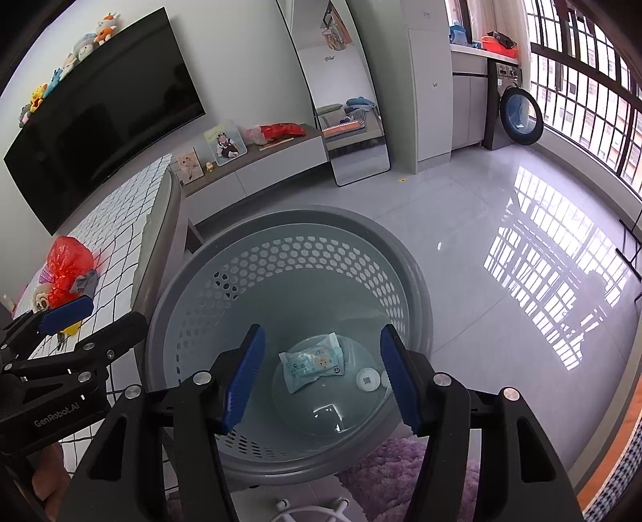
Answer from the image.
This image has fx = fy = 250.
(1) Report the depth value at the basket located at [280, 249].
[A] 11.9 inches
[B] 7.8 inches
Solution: A
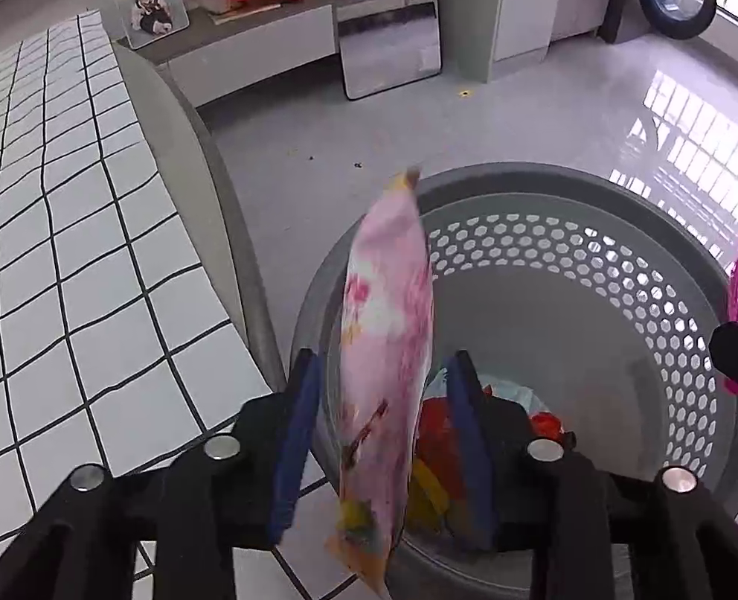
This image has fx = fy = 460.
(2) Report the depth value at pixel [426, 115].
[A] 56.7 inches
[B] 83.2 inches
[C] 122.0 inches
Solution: A
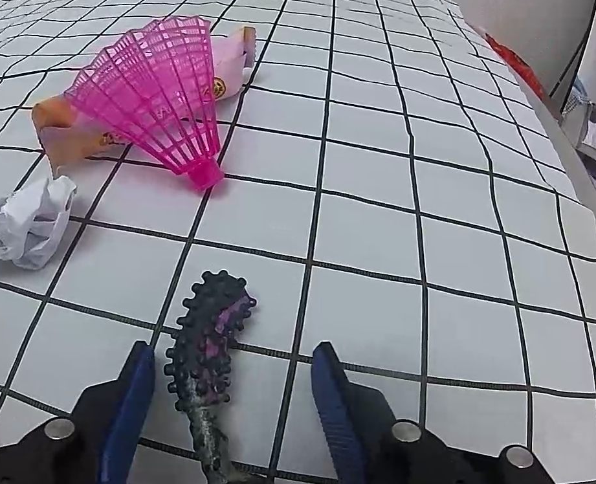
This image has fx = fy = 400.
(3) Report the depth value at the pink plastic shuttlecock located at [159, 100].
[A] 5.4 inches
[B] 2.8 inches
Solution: A
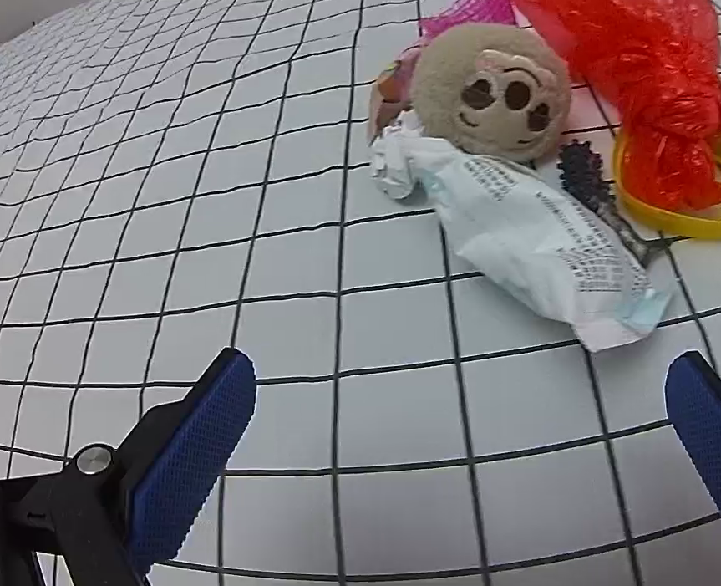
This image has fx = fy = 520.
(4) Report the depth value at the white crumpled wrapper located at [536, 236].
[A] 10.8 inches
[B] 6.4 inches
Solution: B
